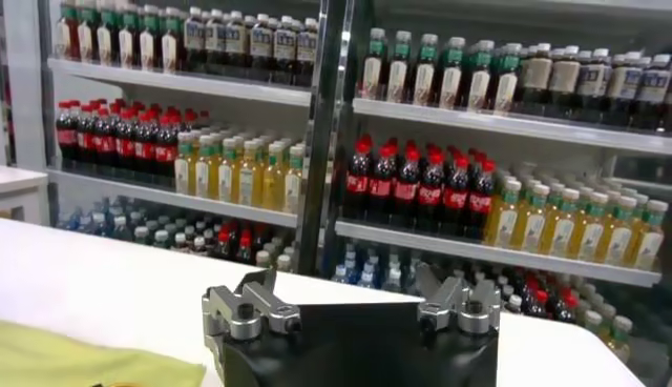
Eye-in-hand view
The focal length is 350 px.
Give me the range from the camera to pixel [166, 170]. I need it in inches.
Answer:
43.8
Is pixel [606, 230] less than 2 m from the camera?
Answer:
Yep
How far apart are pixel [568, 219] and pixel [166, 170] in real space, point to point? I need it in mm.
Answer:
1201
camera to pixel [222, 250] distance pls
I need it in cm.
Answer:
110.9
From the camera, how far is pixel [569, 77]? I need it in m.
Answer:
0.900
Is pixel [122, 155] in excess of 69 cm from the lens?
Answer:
Yep
